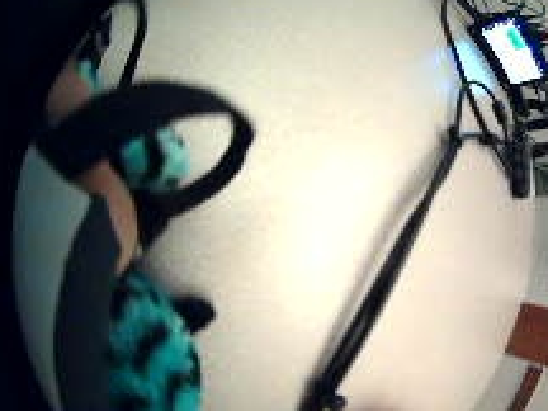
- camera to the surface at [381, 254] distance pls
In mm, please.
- around 82 mm
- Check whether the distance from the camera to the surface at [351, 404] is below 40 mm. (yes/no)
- no
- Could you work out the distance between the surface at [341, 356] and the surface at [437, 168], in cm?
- around 11.3 cm
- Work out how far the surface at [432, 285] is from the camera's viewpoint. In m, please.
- around 0.087 m
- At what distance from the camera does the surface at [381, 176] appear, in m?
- around 0.084 m
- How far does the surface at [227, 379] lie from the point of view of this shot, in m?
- around 0.063 m
